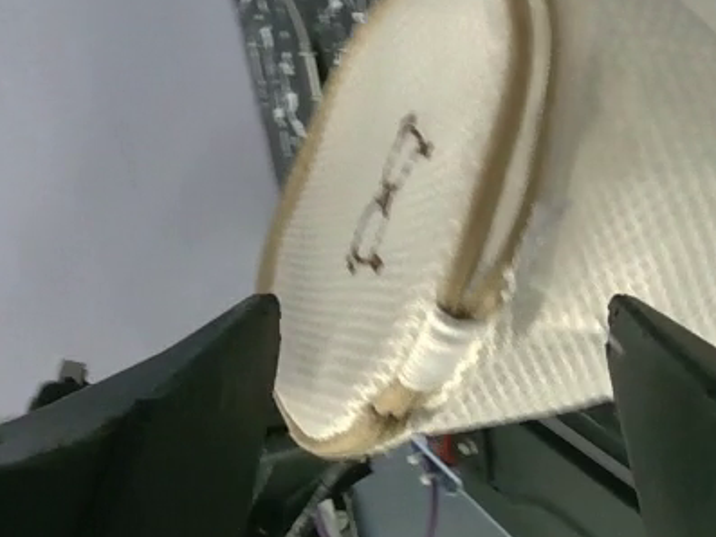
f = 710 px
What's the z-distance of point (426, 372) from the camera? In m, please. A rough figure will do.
0.16 metres
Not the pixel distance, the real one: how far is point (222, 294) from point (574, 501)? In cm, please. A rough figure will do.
49 centimetres
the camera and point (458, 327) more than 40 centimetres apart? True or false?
false
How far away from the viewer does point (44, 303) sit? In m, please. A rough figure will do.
0.74 metres
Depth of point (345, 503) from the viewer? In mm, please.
960 millimetres
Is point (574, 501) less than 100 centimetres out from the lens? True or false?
true
